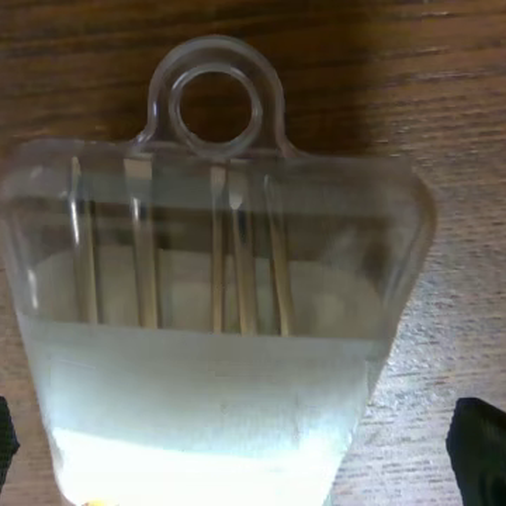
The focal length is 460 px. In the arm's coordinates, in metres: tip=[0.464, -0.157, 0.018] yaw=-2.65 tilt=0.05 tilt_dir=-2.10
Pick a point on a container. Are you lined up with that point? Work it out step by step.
Container: pixel (212, 260)
Where the gripper would land: (225, 418)
Gap right in the image ~ -0.002 m
Gap up in the image ~ 0.040 m
Image right, in the arm's axes = (cos(yaw), sin(yaw)) = (cos(-2.65), sin(-2.65)) = (-0.882, -0.472)
Image up, in the arm's axes = (-sin(yaw), cos(yaw)) = (0.472, -0.882)
Move = gap right * image right + gap up * image up = -0.002 * (-0.882, -0.472) + 0.040 * (0.472, -0.882) = (0.021, -0.034) m
New position = tip + move = (0.464, -0.157) + (0.021, -0.034) = (0.485, -0.191) m
Distance to move = sqrt(0.021**2 + (-0.034)**2) = 0.040 m
Lined up (within 0.02 m)? 0.040 >= 0.02, so no
